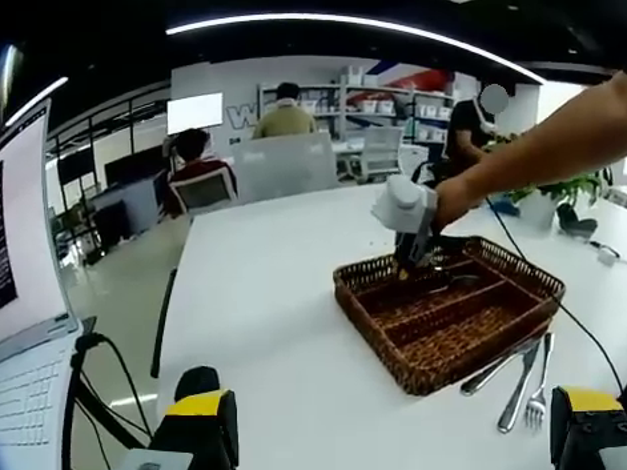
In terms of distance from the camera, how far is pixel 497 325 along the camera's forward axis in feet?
1.122

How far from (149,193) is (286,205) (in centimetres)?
370.7

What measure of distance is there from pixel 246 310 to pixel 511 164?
0.451 meters

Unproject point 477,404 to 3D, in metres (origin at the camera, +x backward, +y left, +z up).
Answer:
(-0.232, -0.176, -0.189)

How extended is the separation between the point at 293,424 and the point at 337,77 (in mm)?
6119

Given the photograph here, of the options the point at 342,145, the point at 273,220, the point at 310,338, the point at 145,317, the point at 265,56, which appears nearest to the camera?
the point at 310,338

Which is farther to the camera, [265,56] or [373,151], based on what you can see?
[265,56]

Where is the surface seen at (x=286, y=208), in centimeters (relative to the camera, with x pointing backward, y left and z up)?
(-98.3, 9.5, 9.4)

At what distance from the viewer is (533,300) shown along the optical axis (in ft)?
1.061

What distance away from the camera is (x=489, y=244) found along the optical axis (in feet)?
1.686

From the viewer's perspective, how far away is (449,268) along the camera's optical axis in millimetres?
447

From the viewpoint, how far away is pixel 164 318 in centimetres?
50.5

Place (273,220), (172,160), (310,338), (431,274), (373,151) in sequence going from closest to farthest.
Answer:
(310,338) → (431,274) → (273,220) → (373,151) → (172,160)

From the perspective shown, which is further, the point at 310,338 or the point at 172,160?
the point at 172,160

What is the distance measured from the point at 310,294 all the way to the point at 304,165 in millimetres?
877

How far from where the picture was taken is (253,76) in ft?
16.697

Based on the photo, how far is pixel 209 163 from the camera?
175.9cm

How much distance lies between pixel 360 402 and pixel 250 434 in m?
0.131

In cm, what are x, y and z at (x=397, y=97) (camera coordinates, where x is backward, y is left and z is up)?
(-378.4, -113.7, 212.9)

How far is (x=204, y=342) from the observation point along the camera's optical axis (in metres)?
0.389

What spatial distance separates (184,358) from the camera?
357mm

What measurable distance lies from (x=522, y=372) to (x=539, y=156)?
27.8cm

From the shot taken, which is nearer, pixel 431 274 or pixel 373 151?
pixel 431 274
